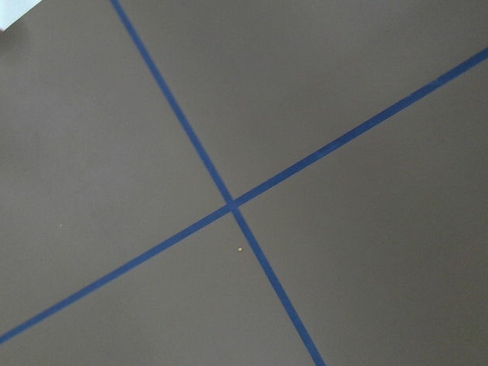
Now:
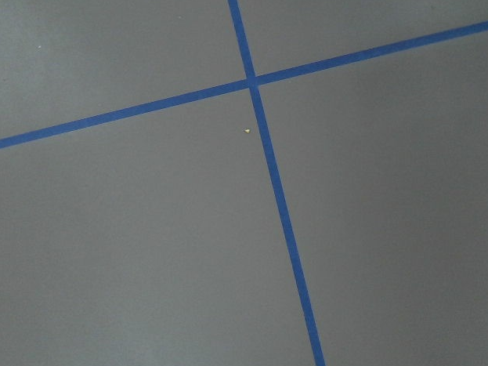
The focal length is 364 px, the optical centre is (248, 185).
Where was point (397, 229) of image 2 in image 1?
[407, 306]
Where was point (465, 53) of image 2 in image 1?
[417, 121]
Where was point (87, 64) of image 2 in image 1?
[97, 230]
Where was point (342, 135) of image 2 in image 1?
[325, 231]
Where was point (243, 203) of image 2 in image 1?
[255, 316]
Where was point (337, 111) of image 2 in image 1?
[313, 210]
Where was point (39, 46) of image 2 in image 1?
[58, 225]
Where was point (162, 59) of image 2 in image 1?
[154, 208]
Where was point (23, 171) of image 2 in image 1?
[70, 332]
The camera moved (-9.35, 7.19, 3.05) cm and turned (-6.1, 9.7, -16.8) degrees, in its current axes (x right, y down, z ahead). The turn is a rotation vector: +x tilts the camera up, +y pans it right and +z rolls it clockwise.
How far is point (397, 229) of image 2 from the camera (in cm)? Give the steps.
Same point in image 1: (407, 306)
Lens distortion: small
Corrected for the turn = (407, 306) rotated by (6.1, -9.7, 16.8) degrees = (303, 289)
Disparity in x = 303 - 397 = -94 px
Pixels from centre = 303 - 248 = 55 px
Depth = (focal length * move right - pixels from centre * move ahead) / disparity = (364 * (-9.35) - 55 * 3.05) / (-94) = (-3403.4 - 167.75) / (-94) = -3571.15 / (-94) = 38.0 cm
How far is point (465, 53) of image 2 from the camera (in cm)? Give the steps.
Same point in image 1: (417, 121)
Lens distortion: small
Corrected for the turn = (417, 121) rotated by (6.1, -9.7, 16.8) degrees = (366, 127)
Disparity in x = 366 - 465 = -99 px
Pixels from centre = 366 - 248 = 118 px
Depth = (focal length * move right - pixels from centre * move ahead) / disparity = (364 * (-9.35) - 118 * 3.05) / (-99) = (-3403.4 - 359.9) / (-99) = -3763.3 / (-99) = 38.0 cm
